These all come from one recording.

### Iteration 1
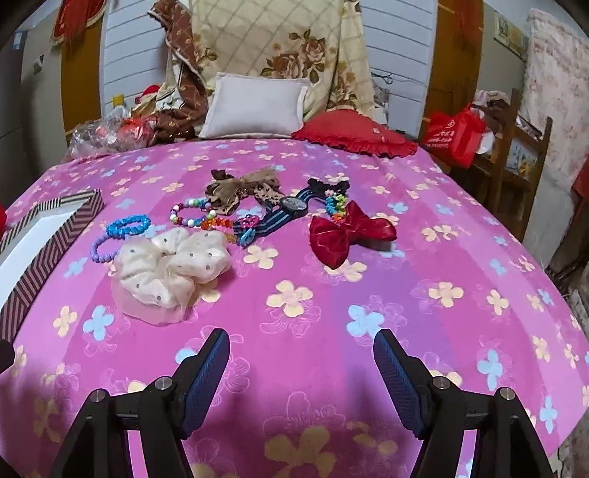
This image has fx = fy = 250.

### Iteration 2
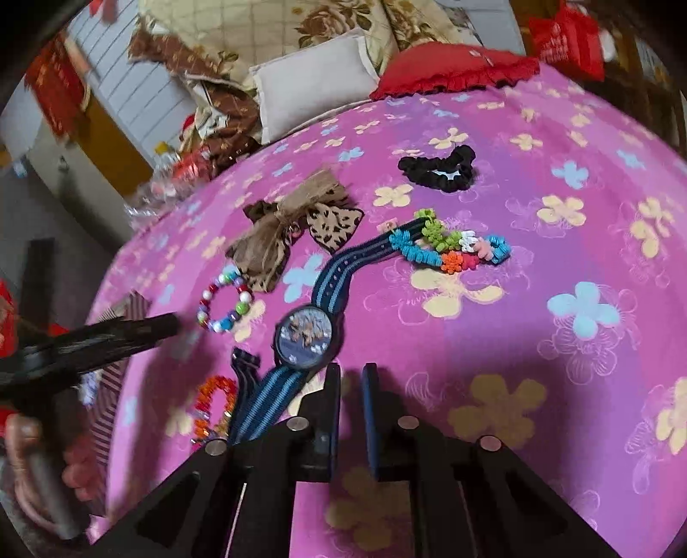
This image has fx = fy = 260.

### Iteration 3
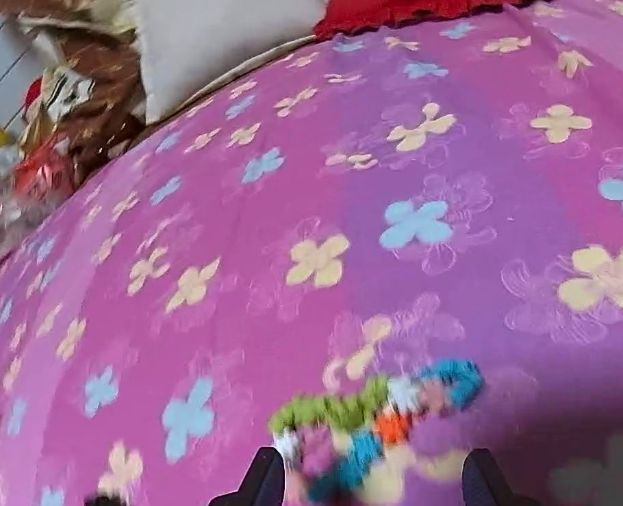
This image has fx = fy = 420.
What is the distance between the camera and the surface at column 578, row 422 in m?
0.108 m
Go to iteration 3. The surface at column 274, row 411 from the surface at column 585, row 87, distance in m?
0.270 m
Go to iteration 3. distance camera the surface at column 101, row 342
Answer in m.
0.280 m
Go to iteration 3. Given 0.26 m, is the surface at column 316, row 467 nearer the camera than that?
Yes
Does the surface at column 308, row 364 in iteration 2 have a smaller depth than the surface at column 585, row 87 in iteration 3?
Yes
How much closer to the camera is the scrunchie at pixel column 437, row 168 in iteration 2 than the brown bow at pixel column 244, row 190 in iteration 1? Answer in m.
0.175 m
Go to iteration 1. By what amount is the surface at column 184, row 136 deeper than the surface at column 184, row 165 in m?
0.359 m
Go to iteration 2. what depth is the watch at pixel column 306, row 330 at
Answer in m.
0.149 m
